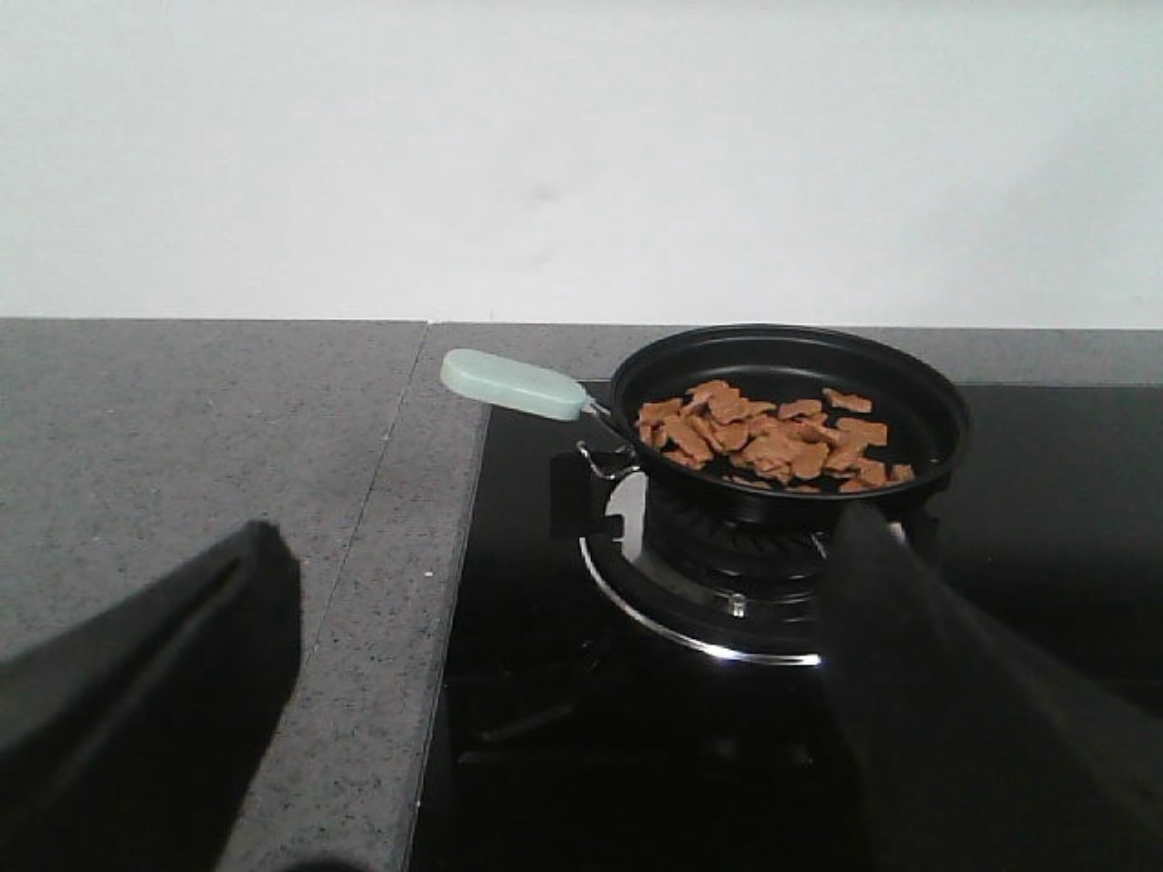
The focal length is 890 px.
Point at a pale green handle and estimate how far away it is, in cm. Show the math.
Position in the image: (515, 384)
Endpoints: (440, 367), (589, 403)
Apparent span = √((589 − 440)² + (403 − 367)²) = 153 px
True span ≈ 6.7 cm
Distance = focal length × true span / apparent span = 890 × 6.7 / 153 = 39.0 cm
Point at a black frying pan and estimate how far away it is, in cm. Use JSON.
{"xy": [920, 411], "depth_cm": 43.0}
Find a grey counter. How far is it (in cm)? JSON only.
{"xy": [182, 453], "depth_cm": 54.1}
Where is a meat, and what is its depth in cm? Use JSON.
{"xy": [775, 433], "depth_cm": 42.2}
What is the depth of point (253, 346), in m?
0.67
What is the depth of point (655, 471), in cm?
38.1
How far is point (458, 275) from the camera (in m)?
0.69
